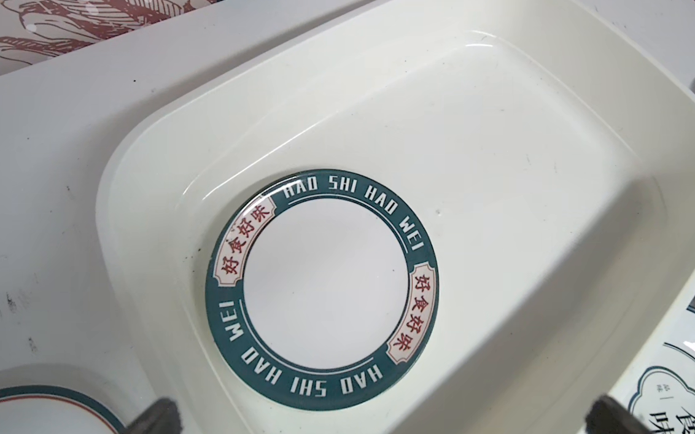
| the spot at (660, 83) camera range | 35.9 centimetres |
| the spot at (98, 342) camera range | 32.8 centimetres |
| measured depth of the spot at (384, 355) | 32.1 centimetres |
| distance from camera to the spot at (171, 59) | 43.7 centimetres |
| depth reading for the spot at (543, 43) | 43.2 centimetres |
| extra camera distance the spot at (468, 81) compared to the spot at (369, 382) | 13.2 centimetres |
